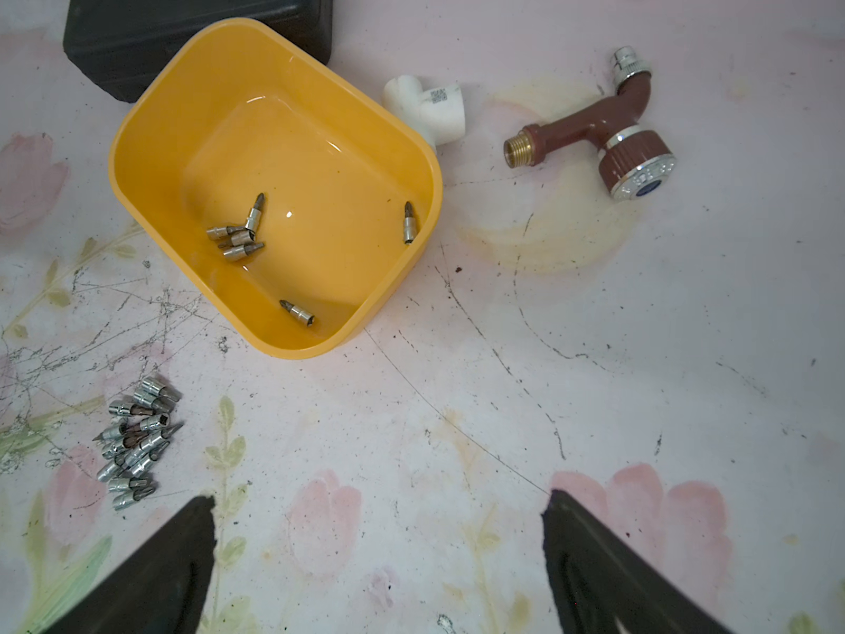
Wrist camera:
How far forward, along the gripper's axis, is the box at (311,164) from the tips of the jaws (m)? Tell me briefly.
About 0.266 m, forward only.
How far forward, along the gripper's axis, is the brown tap at (602,138) from the tips of the jaws (m)? Tell me briefly.
About 0.211 m, forward only.
How far forward, along the gripper's axis, is the white pipe fitting at (426,110) from the tips of the jaws (m)? Tell me briefly.
About 0.231 m, forward only.
Please give the horizontal and the vertical move that line up the jaws with the white pipe fitting at (426,110). Measure in m. Tell me briefly.
Approximately 0.035 m to the right and 0.094 m up.
Where does the box at (311,164) sit, left or right, with respect to the gripper? Tell me briefly.
Left, I think.
Do the fingers need to come up or go down in the wrist cam's view to aim at the brown tap at (602,138)? Tell me briefly.
Up.
Align with the brown tap at (602,138): left or right? Tell me briefly.
From what I can see, right.
My hand camera: how far up or down to the box at (311,164) from my aim (m)? Tell me briefly.
That's 0.055 m up, gripper frame.
